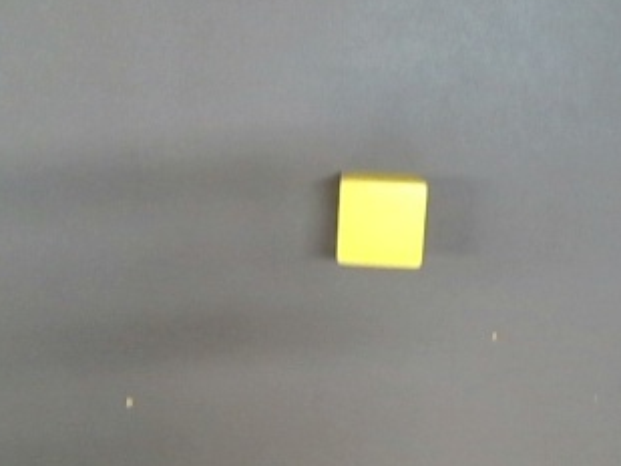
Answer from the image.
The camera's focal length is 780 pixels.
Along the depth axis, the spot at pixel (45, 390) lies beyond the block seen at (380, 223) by 8 cm.
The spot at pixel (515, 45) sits 47 cm from the camera.
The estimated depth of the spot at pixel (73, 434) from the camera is 53 cm.
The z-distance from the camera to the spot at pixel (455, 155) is 49 cm.
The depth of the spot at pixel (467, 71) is 48 cm.
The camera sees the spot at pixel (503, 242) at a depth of 49 cm.
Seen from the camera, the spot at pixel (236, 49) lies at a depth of 48 cm.
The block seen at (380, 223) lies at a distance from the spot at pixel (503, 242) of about 9 cm.
